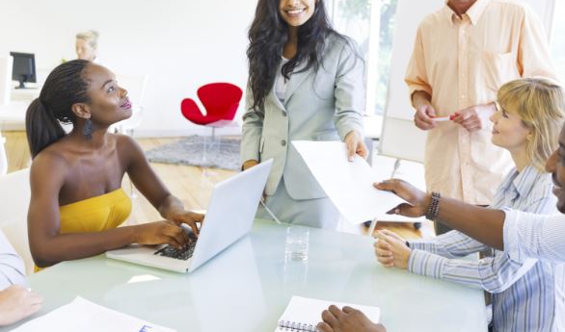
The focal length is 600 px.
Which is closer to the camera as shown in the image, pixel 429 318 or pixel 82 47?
pixel 429 318

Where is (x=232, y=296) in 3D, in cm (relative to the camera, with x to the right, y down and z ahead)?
(-12, 32, 144)

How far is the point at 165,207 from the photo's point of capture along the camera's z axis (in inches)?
81.4

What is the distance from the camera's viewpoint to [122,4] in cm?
826

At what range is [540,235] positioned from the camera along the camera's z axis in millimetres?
1509

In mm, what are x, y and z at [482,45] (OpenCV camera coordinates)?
(819, -495, 2475)

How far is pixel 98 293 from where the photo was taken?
1.42 m

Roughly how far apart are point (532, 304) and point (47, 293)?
1.26 meters

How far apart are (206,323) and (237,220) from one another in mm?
496

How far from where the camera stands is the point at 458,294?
1534 mm

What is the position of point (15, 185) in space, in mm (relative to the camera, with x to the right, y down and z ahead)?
(-908, 66, 1989)

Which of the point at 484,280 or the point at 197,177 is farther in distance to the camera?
the point at 197,177

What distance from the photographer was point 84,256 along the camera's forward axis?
5.41 ft

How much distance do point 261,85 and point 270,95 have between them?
2.0 inches

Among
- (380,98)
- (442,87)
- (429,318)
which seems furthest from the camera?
(380,98)

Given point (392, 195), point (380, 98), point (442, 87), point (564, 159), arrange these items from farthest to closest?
point (380, 98), point (442, 87), point (392, 195), point (564, 159)

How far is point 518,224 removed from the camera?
5.11 ft

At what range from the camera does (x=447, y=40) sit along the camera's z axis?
8.42ft

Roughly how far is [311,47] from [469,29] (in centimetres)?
78

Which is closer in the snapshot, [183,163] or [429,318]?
[429,318]

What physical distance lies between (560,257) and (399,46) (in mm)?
2503

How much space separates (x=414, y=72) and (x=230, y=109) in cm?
467

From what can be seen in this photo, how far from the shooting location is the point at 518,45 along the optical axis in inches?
96.6
